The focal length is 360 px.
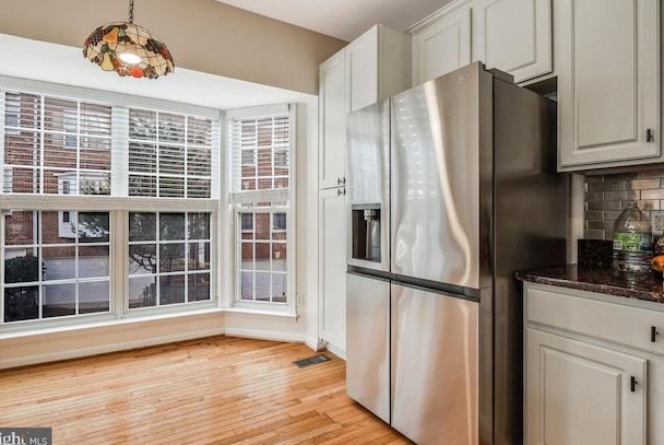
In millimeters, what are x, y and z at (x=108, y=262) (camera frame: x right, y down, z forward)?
(-2000, 360, 3217)

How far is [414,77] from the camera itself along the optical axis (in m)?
2.64

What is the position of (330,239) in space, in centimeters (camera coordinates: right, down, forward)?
(-2, 14, 303)

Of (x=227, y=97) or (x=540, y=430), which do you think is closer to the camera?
(x=540, y=430)

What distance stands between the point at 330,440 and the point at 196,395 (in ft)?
3.35

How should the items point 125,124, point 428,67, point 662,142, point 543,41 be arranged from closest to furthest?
point 662,142 → point 543,41 → point 428,67 → point 125,124

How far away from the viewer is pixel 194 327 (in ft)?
11.5

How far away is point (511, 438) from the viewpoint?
5.67 feet

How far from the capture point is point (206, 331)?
3.57 m

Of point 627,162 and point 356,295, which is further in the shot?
point 356,295

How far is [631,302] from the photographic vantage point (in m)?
1.38

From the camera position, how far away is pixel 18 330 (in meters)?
2.88

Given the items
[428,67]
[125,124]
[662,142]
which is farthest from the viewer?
[125,124]

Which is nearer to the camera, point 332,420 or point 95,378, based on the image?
point 332,420

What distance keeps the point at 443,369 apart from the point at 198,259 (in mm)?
2697

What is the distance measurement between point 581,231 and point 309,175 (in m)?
2.12

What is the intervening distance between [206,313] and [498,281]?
282 centimetres

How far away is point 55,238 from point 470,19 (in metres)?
3.55

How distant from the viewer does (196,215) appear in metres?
3.62

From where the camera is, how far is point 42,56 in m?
2.39

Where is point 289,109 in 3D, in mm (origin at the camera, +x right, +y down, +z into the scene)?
(-406, -1081, 3468)

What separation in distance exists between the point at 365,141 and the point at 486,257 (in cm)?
99

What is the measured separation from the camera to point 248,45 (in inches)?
113
